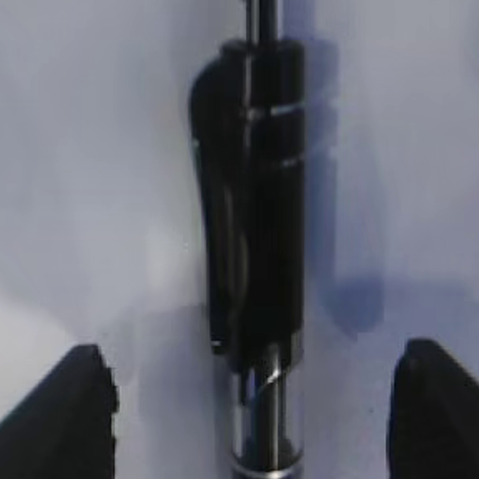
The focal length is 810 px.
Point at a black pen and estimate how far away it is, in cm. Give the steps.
Position in the image: (260, 326)
Opposite edges: (208, 297), (303, 297)
Size in the image = 303 - 208 = 95 px
Real size ≈ 1.4 cm
Distance = focal length · real size / size in the image = 810 · 1.4 / 95 = 11.9 cm
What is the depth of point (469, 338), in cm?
13.3
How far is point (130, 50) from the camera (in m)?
0.117
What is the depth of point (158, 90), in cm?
11.9
